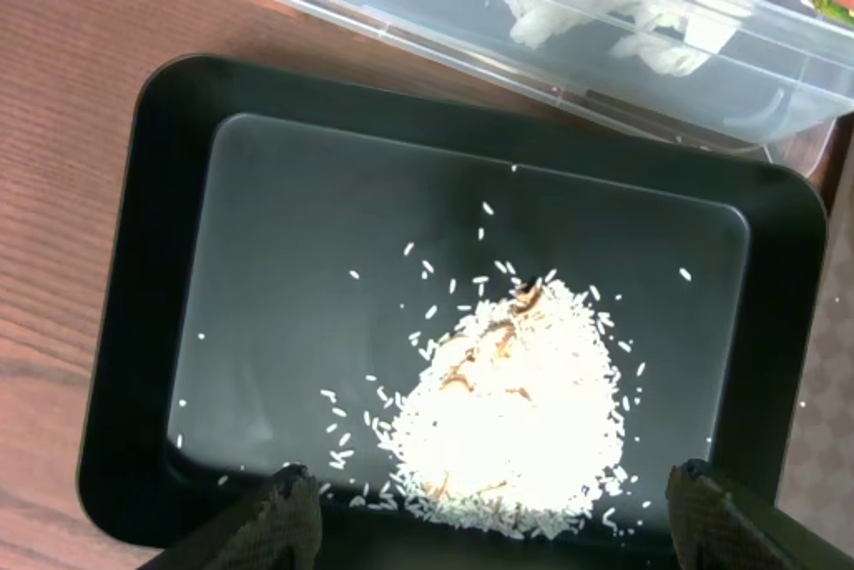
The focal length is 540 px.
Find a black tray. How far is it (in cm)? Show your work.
Position in the image: (152, 299)
Edge pixels: (109, 289), (795, 398)
Apparent size = √((795 − 109)² + (398 − 289)²) = 695 px
Real size ≈ 27.3 cm
Depth = focal length × real size / apparent size = 540 × 27.3 / 695 = 21.2 cm
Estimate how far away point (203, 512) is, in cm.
23.1
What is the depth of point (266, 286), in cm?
24.0
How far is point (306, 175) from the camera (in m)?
0.24
